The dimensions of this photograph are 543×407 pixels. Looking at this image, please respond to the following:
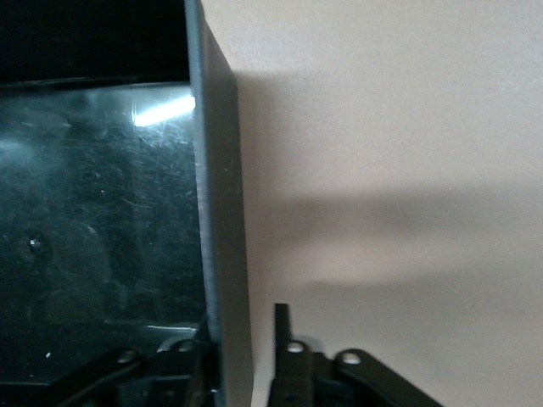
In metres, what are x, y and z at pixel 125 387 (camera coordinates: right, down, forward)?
(-0.047, 0.058, 0.103)

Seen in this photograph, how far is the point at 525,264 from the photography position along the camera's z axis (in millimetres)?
193

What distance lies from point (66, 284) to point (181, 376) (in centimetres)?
17.0

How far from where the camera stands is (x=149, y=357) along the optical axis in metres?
0.222

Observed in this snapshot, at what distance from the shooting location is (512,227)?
19.2 cm

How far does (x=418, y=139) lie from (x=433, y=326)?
11.6cm

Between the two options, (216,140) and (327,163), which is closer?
(216,140)

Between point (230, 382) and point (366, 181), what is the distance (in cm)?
13.2

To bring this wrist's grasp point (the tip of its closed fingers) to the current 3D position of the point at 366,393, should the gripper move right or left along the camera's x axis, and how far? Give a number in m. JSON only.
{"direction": "right", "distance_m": 0.038}

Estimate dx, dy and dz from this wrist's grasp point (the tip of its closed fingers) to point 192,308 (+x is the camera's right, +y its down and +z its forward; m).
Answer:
(-0.043, 0.008, 0.052)

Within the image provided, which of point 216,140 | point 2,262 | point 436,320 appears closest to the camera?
point 216,140

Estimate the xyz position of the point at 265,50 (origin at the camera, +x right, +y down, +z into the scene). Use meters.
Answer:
(-0.005, -0.092, 0.195)

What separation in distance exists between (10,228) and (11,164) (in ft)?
0.144

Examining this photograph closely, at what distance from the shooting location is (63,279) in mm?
223

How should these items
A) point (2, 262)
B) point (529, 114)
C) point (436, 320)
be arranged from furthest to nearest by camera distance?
point (2, 262) > point (436, 320) > point (529, 114)

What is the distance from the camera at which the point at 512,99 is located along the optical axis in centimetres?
18.3

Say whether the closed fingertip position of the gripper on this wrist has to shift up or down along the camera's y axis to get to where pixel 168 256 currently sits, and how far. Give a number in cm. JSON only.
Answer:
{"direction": "up", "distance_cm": 2.6}

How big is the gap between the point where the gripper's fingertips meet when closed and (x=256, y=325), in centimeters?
5.7

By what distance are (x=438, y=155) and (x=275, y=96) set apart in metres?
0.103

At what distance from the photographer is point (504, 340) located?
0.657 ft

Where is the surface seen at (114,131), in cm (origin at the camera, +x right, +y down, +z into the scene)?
(-10.0, -4.6, 20.6)

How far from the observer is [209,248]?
0.113 metres

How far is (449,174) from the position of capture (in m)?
0.192

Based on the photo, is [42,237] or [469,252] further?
[42,237]

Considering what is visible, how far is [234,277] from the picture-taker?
0.514ft

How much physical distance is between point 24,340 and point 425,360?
27.6 cm
